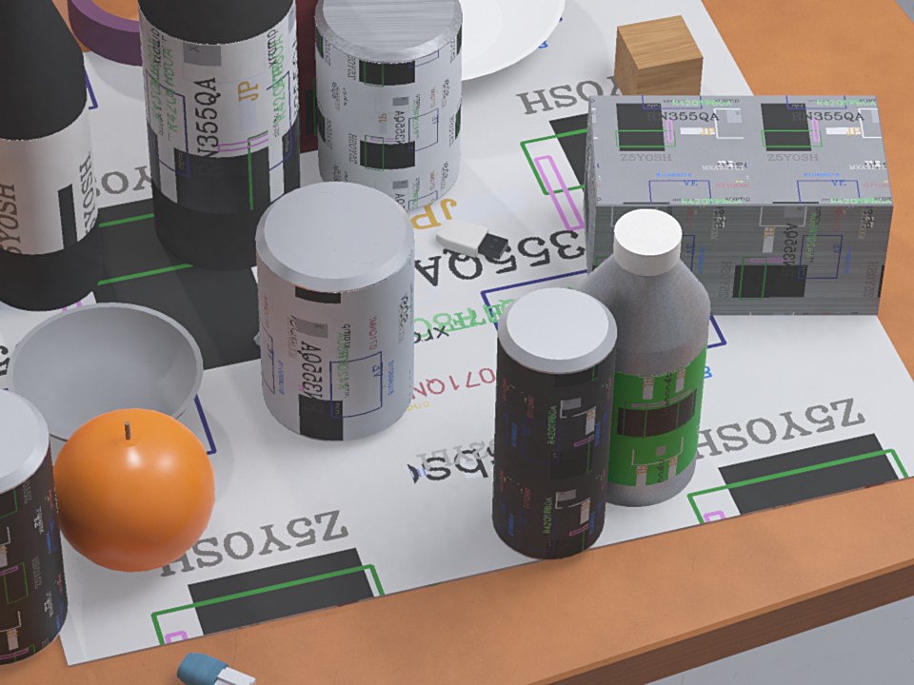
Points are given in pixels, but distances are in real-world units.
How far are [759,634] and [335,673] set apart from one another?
0.200 meters

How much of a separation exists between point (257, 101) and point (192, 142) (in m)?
0.040

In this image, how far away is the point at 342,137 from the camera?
1.663m

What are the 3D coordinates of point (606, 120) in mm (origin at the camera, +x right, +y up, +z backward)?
(74, 111, -1632)

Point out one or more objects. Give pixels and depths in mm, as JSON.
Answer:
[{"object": "bottle", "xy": [652, 359], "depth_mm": 1482}, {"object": "cube", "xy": [658, 59], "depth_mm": 1728}]

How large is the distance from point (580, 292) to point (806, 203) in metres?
0.178

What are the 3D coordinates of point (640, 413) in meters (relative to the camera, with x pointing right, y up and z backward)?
(0.084, -0.033, -1.507)

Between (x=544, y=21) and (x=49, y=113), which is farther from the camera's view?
(x=544, y=21)

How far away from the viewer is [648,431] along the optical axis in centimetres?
151.6

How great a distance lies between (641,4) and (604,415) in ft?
1.350

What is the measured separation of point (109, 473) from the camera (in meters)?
1.476

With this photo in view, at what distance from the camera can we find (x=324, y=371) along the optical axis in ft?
5.055

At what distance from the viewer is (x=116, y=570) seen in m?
1.504

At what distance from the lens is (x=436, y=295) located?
1.653 m

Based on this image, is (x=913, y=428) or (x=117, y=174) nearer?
(x=913, y=428)

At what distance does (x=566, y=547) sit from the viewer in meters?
1.519

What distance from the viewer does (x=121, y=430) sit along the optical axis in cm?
148.9
